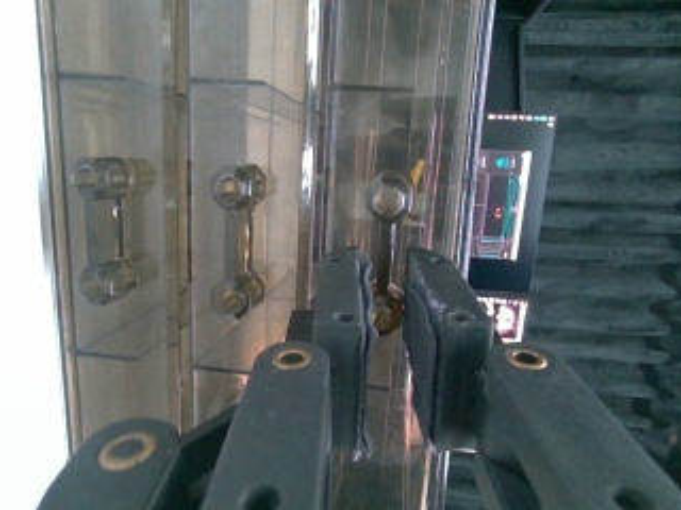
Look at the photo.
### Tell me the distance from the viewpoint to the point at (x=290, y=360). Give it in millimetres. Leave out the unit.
68

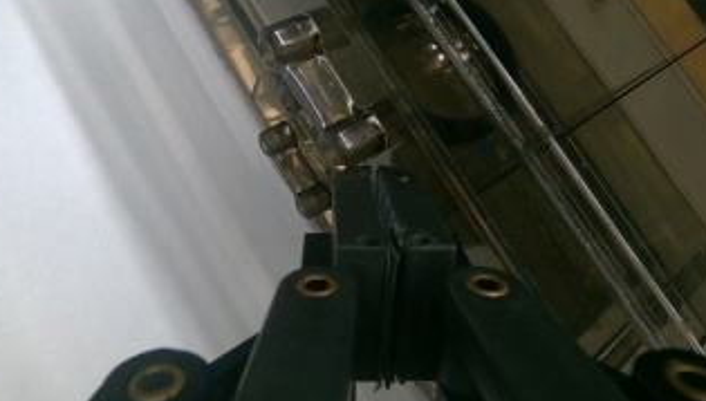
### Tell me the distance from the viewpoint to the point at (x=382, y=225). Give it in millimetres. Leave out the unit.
85

